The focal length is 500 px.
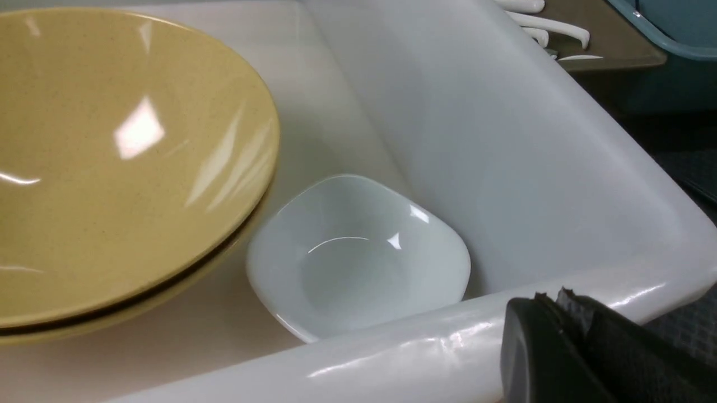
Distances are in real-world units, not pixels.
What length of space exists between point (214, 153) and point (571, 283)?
23.0 cm

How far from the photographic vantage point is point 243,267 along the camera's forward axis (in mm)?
339

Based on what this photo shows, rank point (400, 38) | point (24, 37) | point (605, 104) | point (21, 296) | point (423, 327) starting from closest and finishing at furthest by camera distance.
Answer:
point (423, 327) < point (21, 296) < point (24, 37) < point (400, 38) < point (605, 104)

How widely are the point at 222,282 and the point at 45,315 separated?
0.136m

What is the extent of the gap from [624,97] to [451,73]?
23.8 centimetres

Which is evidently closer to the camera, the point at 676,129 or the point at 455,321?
the point at 455,321

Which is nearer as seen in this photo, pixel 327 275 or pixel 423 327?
pixel 423 327

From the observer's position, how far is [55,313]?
7.78 inches

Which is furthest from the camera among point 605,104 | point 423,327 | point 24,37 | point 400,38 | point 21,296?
point 605,104

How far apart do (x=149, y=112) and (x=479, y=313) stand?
0.929 ft

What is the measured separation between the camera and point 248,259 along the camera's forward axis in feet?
1.053

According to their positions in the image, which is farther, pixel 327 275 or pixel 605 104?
pixel 605 104

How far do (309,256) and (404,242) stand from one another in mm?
67

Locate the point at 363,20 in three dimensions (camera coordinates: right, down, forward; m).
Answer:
(0.002, -0.164, 0.442)

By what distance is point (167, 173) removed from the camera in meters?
0.343

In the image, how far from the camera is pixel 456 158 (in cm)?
34.5

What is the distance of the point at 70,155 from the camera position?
34.2 centimetres

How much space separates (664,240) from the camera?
209 millimetres

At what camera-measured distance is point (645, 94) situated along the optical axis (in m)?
0.480

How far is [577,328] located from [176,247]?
9.74 inches

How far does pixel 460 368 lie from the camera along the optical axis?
0.505 feet

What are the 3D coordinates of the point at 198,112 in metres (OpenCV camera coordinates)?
(-0.111, -0.065, 0.345)

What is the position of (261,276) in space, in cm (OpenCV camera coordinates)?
(-6.1, 4.2, 31.2)
